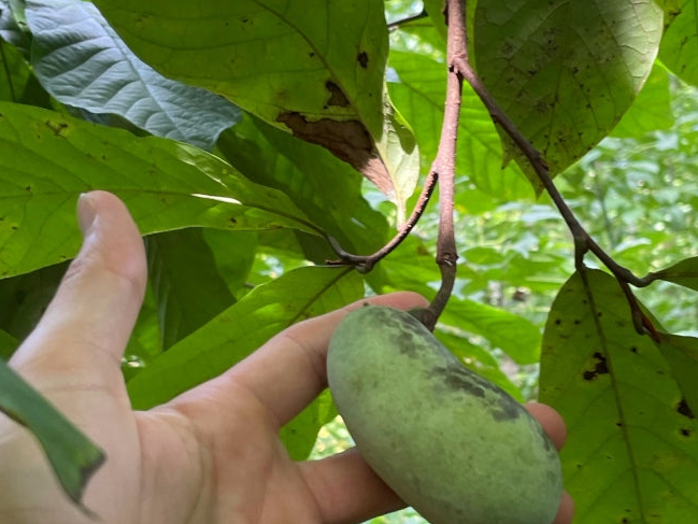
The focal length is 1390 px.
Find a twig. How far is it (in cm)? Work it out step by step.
Position in the image: (558, 198)
Edges: (458, 56), (657, 335)
Apparent span = √((657 − 458)² + (335 − 56)²) = 343 px
Actual span ≈ 10.3 cm
Depth = focal length × actual span / apparent span = 1390 × 10.3 / 343 = 41.7 cm
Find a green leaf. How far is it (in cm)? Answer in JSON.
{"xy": [34, 185], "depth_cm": 41.5}
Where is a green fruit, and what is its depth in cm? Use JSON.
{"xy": [442, 433], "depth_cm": 34.6}
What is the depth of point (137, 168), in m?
0.415
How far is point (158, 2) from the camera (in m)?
0.419
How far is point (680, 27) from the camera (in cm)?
52.8
